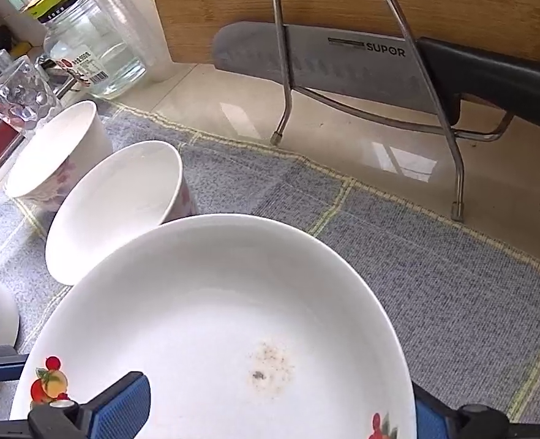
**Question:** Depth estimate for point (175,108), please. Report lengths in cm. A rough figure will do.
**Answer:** The depth is 42 centimeters.

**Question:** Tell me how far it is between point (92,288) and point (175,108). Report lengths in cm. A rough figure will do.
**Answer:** 28 centimeters or so.

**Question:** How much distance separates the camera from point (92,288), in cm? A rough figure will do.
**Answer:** Roughly 18 centimeters from the viewpoint.

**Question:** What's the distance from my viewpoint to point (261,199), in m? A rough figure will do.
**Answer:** It's roughly 0.30 meters from the lens.

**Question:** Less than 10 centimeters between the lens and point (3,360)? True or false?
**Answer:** false

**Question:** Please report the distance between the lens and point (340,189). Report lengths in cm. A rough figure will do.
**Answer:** 28 centimeters.

